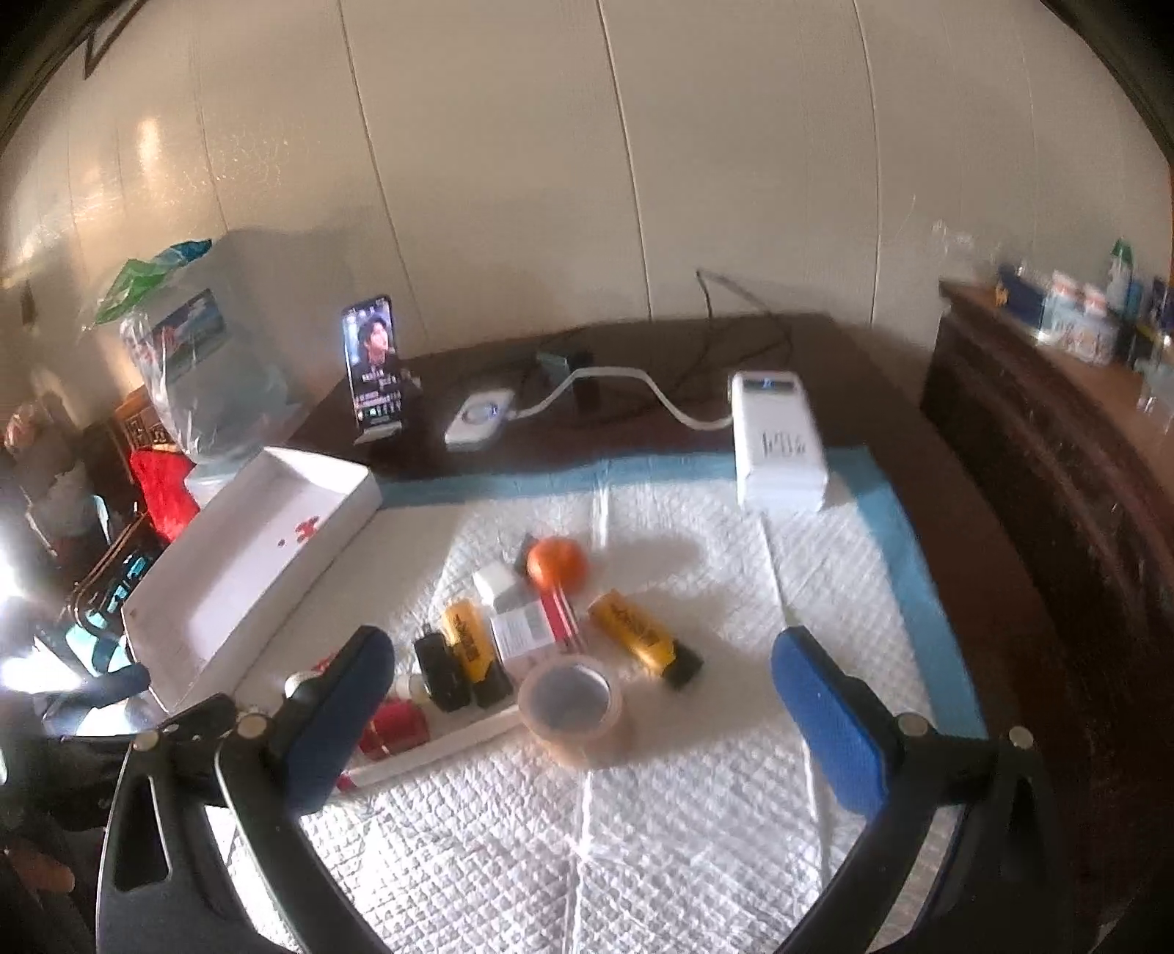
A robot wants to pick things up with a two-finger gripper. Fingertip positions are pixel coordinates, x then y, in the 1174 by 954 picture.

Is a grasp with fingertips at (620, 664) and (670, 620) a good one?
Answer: Yes

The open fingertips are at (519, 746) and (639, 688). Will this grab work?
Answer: Yes

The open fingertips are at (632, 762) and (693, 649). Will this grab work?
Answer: No

